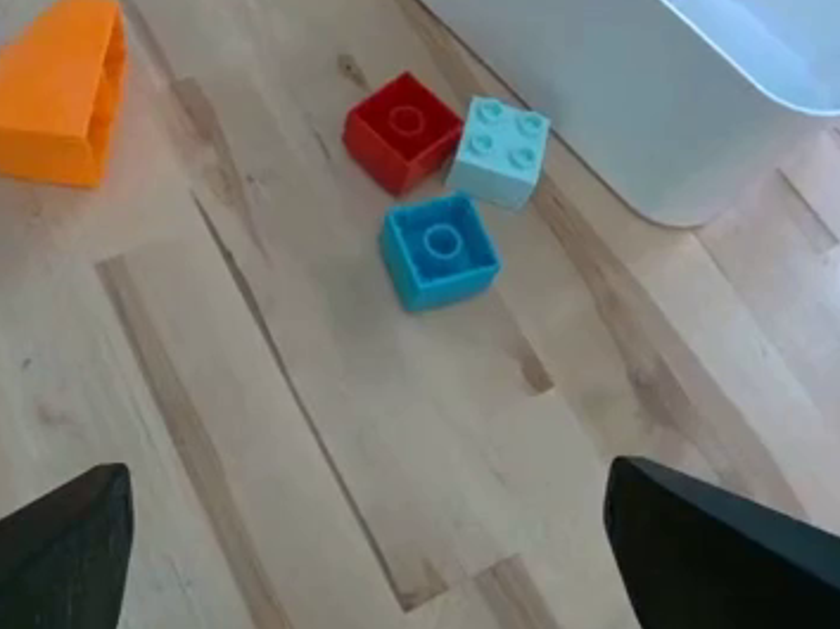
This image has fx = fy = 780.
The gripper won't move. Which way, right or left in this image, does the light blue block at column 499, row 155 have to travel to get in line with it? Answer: Left.
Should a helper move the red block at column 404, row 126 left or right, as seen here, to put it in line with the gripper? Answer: Left.
